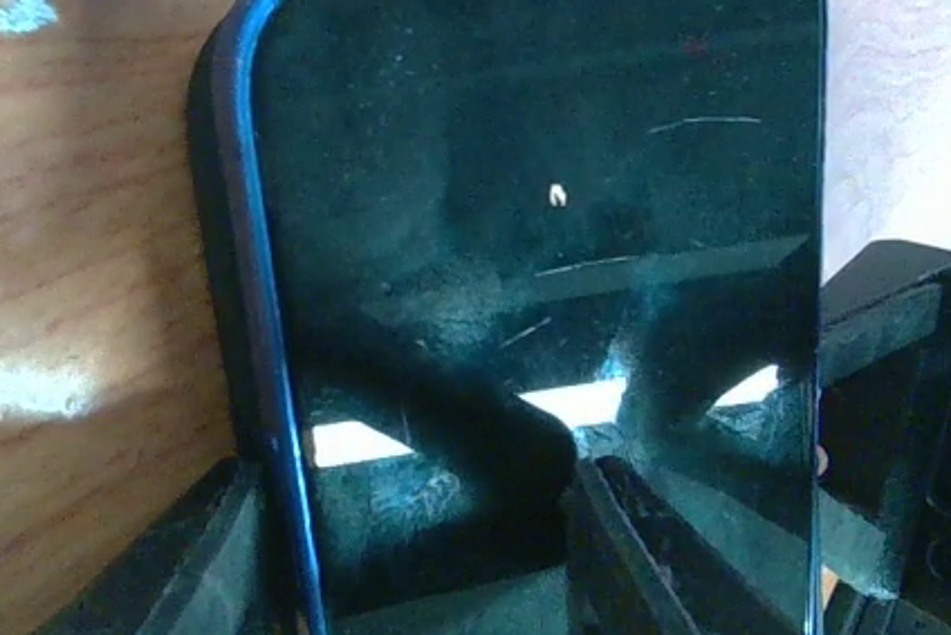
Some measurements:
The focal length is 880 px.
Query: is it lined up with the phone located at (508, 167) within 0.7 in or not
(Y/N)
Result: N
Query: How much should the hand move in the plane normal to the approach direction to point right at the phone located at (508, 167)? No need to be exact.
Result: Right: 1 cm, up: 4 cm.
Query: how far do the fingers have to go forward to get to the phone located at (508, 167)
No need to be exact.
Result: Approximately 1 cm.
